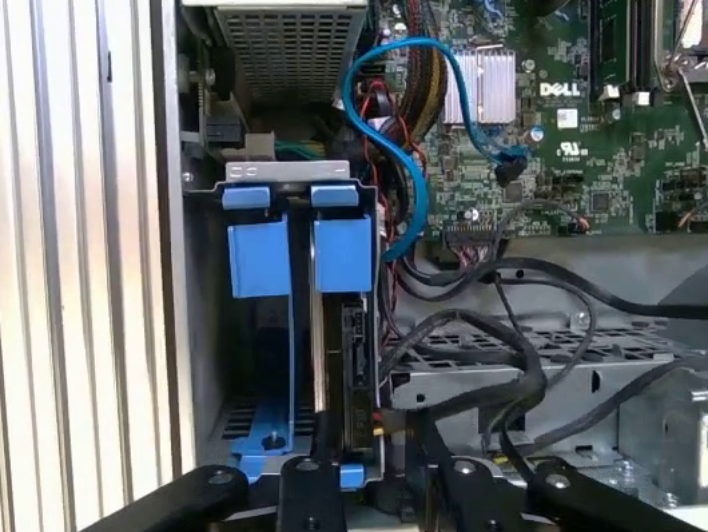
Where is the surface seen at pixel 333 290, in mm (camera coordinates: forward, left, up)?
(191, 8, -9)

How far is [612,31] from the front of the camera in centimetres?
31.9

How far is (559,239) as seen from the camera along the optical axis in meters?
0.357

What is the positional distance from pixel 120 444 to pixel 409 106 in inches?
10.71

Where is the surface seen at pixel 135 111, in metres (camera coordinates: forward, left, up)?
(0.326, 0.137, 0.097)

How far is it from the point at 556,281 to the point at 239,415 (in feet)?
0.728

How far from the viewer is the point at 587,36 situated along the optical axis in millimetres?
337

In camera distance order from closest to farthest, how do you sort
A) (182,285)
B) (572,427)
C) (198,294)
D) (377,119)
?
(182,285)
(198,294)
(572,427)
(377,119)

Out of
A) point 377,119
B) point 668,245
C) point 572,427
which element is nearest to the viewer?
point 572,427

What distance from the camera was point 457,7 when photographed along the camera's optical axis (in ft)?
1.066

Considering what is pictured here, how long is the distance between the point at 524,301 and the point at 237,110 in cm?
22.7

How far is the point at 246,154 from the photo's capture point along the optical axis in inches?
9.07

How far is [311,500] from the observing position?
10.2 cm

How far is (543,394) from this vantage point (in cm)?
26.1

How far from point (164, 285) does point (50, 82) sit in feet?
0.735

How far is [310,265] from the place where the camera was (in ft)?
0.650

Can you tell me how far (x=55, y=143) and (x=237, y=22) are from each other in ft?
0.652

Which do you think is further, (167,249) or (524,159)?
(524,159)

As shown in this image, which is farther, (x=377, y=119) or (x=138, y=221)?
(x=138, y=221)

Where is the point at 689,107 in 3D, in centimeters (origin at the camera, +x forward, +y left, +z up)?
(34.1, -21.2, 10.0)

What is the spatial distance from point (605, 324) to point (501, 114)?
15.3cm

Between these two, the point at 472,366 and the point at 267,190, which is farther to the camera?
the point at 472,366

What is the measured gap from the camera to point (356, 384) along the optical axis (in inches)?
7.79
